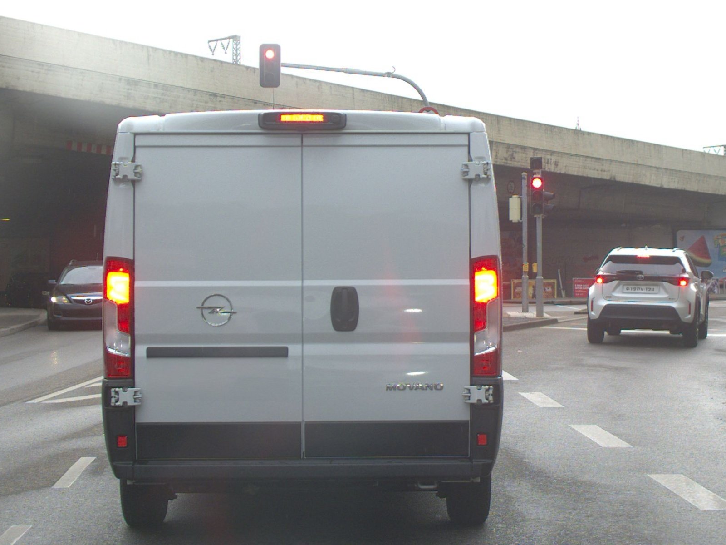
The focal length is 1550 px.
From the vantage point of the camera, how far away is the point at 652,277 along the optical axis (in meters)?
24.5

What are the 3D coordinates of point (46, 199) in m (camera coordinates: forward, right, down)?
(63.56, -12.93, -2.95)

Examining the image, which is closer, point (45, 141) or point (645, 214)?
point (45, 141)

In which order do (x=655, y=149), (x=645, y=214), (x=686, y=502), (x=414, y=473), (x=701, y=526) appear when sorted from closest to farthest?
1. (x=414, y=473)
2. (x=701, y=526)
3. (x=686, y=502)
4. (x=655, y=149)
5. (x=645, y=214)

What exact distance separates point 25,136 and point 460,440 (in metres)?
35.6

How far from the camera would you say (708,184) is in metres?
66.6

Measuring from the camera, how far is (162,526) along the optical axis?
8.00 meters

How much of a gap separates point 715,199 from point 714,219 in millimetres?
988

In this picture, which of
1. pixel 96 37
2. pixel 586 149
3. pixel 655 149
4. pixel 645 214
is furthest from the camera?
pixel 645 214

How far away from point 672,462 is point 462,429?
426 cm

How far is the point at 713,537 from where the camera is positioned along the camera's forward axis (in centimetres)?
836

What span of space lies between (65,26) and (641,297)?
20.3 metres

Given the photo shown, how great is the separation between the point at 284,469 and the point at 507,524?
114cm

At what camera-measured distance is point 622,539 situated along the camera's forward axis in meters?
8.26

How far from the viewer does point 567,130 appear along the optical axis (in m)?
57.7

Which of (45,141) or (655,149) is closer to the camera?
(45,141)

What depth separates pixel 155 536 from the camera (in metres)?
7.69

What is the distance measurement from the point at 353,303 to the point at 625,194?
59.6 meters

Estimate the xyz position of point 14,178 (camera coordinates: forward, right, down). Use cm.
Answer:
(5230, -1172, -315)

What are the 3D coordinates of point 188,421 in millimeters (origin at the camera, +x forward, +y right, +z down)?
(7694, -866, 731)

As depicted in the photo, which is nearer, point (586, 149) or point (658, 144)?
point (586, 149)

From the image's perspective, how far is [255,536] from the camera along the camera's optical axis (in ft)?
25.6

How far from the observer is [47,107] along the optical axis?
41.6 metres
